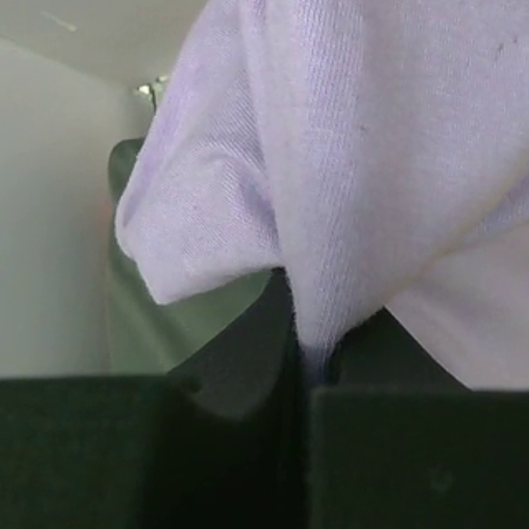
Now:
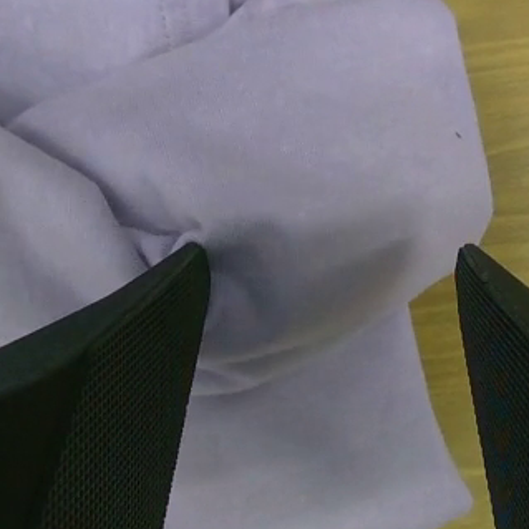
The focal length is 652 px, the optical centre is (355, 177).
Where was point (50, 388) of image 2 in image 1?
on the gripper
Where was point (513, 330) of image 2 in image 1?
on the gripper
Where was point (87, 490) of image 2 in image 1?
on the gripper
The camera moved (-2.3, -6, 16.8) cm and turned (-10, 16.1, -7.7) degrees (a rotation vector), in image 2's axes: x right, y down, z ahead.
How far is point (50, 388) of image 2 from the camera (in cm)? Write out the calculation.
Same point in image 1: it moves with the camera, so can't triangulate
Depth ~ 7.3 cm
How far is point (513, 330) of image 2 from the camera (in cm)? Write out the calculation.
Same point in image 1: it moves with the camera, so can't triangulate
Depth ~ 9.4 cm
